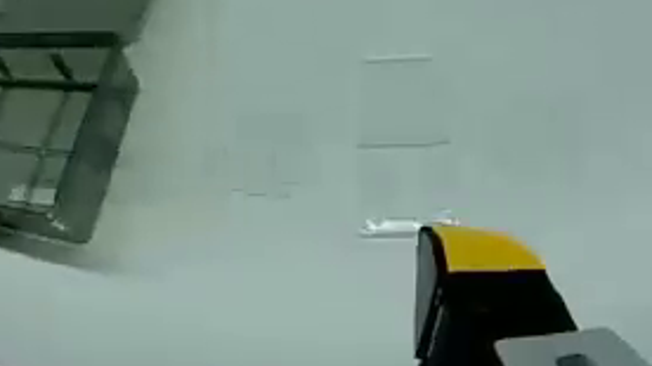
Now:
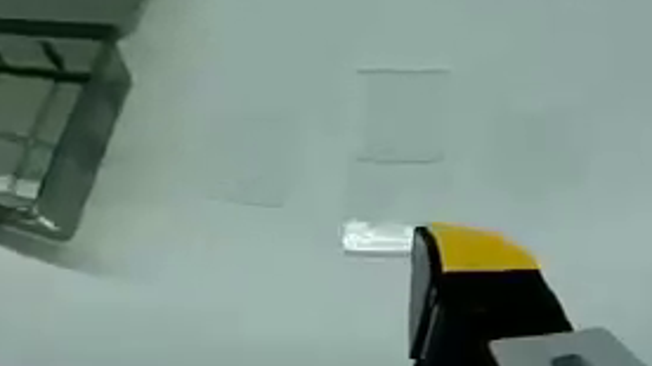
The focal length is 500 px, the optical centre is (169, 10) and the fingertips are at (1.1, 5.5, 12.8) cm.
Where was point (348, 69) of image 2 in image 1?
[349, 63]
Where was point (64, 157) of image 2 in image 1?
[78, 163]
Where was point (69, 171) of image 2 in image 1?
[83, 176]
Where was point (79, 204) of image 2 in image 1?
[94, 207]
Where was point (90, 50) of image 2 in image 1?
[98, 59]
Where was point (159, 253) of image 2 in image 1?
[174, 250]
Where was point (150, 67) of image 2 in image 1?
[155, 73]
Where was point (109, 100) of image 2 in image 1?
[119, 106]
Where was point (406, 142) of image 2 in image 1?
[408, 130]
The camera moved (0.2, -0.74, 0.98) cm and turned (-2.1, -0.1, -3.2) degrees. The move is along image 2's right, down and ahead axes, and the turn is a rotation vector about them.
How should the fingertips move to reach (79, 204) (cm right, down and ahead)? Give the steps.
Match in image 1: (94, 207)
Lens distortion: large, but it has little effect on this depth
Corrected for the turn = (94, 207) rotated by (2.1, 0.1, 3.2) degrees = (86, 182)
Disparity in y = 182 - 204 = -22 px
Pixels from centre = 182 - 10 = 172 px
Depth = (focal length · move down - pixels from centre · move ahead) / disparity = (500 · (-0.74) - 172 · 0.98) / (-22) = (-370 - 168.56) / (-22) = -538.56 / (-22) = 24.5 cm
Right of the camera ≈ -4.7 cm
Down from the camera ≈ 10.2 cm
From the fingertips = (right, down, depth) - fingertips = (-4.7, 10.2, 24.5) - (1.1, 5.5, 12.8) = (-5.8, 4.7, 11.7) cm
Would the fingertips close on that exact spot? no
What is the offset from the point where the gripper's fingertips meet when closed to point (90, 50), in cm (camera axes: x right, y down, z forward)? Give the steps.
Match in image 1: (98, 59)
Lens distortion: small
Corrected for the turn = (98, 59) rotated by (2.1, 0.1, 3.2) degrees = (97, 37)
Disparity in y = 37 - 50 = -13 px
Pixels from centre = 37 - 10 = 27 px
Depth = (focal length · move down - pixels from centre · move ahead) / disparity = (500 · (-0.74) - 27 · 0.98) / (-13) = (-370 - 26.46) / (-13) = -396.46 / (-13) = 30.5 cm
Right of the camera = (x - centre x) · depth / focal length = (90 - 169) · 30.5 / 500 = -4.8 cm
Down from the camera = (y - centre y) · depth / focal length = (50 - 10) · 30.5 / 500 = 2.4 cm
From the fingertips = (right, down, depth) - fingertips = (-4.8, 2.4, 30.5) - (1.1, 5.5, 12.8) = (-5.9, -3.1, 17.7) cm
Would the fingertips close on that exact spot? no
